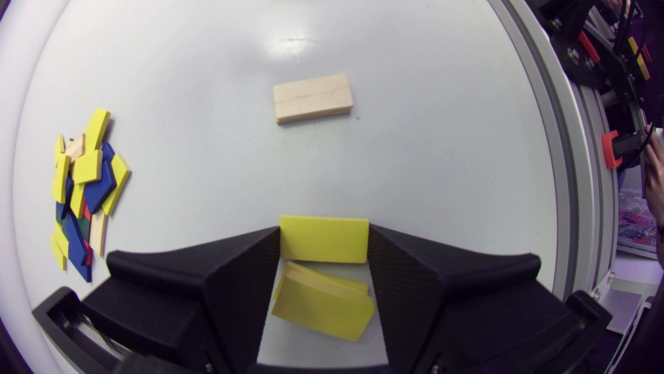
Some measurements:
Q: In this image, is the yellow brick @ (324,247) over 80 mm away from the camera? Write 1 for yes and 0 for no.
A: 1
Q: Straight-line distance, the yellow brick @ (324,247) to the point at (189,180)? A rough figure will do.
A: About 90 mm
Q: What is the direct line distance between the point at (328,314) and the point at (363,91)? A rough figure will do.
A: About 114 mm
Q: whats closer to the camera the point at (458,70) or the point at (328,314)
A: The point at (328,314)
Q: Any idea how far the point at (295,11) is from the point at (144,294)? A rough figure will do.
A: About 171 mm
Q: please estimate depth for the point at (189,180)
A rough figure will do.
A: About 122 mm
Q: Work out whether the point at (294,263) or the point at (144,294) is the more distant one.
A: The point at (294,263)
